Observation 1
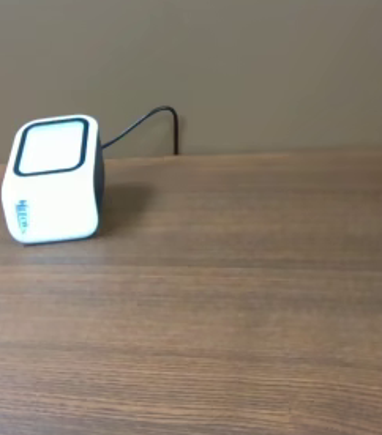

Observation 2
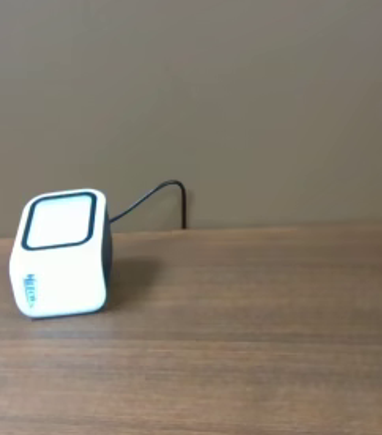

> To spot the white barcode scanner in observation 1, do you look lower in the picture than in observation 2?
No
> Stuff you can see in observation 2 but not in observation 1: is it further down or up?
Up
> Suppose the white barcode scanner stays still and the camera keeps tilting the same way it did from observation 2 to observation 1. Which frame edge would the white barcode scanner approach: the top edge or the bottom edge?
The top edge
